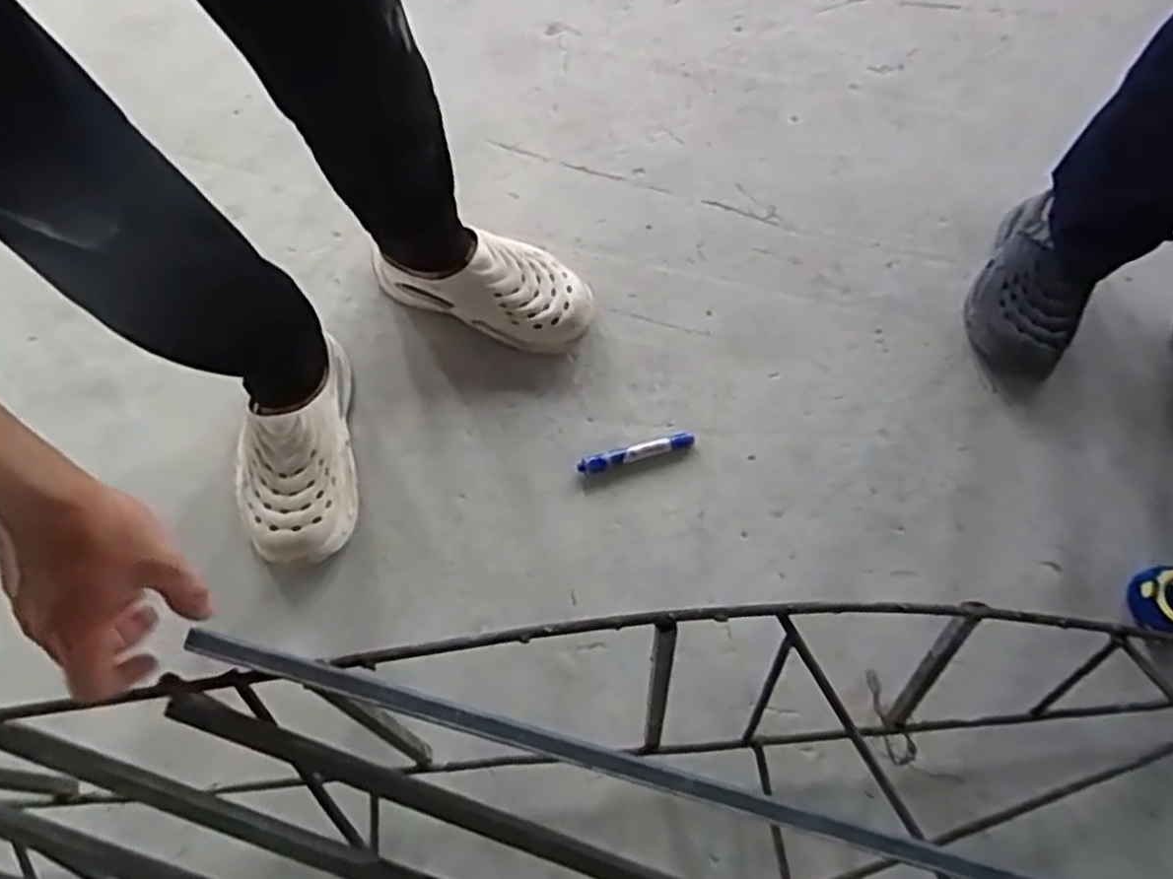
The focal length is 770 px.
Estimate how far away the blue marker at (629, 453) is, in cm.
88.0
